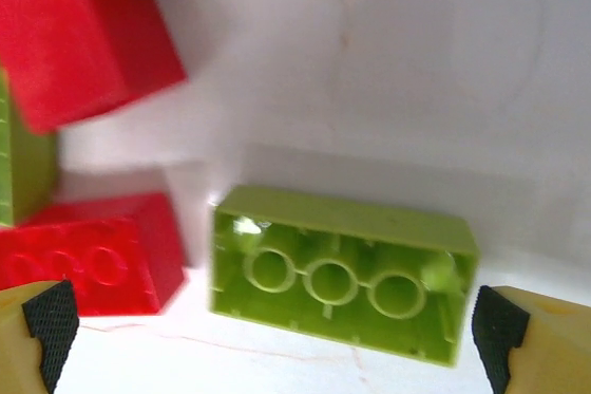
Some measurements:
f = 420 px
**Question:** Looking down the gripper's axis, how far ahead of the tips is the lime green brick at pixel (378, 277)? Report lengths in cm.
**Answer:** about 0.9cm

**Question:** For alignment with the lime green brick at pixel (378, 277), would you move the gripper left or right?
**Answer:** right

